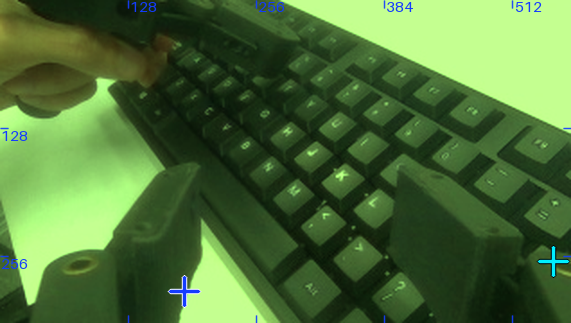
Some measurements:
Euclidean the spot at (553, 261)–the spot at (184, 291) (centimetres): 7
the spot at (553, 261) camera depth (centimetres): 7
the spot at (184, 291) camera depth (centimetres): 9
